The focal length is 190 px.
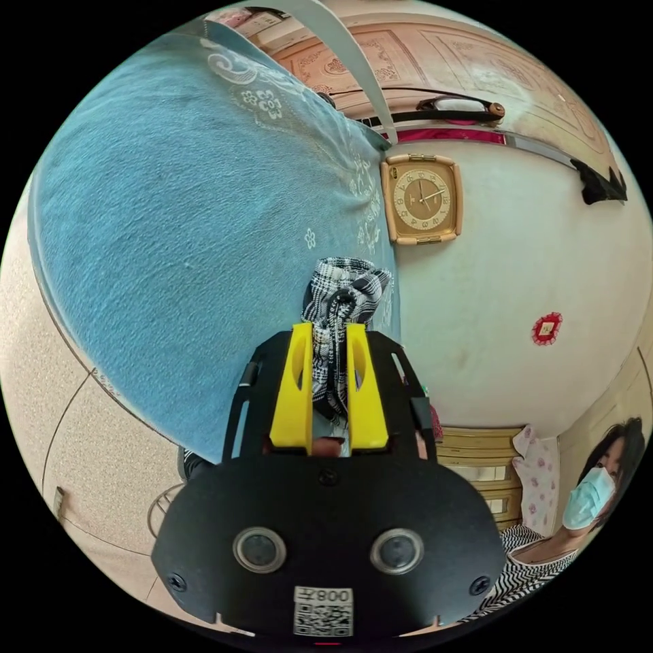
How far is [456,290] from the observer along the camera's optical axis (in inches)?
37.49

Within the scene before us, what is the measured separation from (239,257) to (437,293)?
3.764 ft

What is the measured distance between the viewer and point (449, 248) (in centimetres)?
82.8

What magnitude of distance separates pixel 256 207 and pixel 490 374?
5.755 feet

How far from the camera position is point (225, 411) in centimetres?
11.6

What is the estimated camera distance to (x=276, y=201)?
145mm

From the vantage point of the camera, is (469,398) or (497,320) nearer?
(497,320)

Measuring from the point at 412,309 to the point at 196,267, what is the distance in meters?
1.219

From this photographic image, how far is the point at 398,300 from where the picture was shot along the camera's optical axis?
3.380ft

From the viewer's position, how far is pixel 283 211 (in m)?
0.157

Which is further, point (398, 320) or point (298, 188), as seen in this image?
point (398, 320)

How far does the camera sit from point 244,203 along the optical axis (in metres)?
0.114

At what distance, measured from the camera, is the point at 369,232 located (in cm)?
46.8

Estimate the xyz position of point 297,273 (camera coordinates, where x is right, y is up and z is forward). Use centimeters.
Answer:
(-3.2, 6.0, 18.8)

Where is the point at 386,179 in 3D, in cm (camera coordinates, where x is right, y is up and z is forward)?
(23.1, 61.4, 60.8)

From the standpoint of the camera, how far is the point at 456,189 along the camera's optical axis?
590 mm

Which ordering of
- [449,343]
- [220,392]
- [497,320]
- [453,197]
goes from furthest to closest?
[449,343], [497,320], [453,197], [220,392]

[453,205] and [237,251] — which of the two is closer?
[237,251]

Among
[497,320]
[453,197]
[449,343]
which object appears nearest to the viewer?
[453,197]

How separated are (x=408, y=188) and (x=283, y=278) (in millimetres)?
830

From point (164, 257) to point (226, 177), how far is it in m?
0.072

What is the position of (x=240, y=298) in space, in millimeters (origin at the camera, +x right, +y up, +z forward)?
(-62, 24, 125)

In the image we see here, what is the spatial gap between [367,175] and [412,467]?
64.2 cm
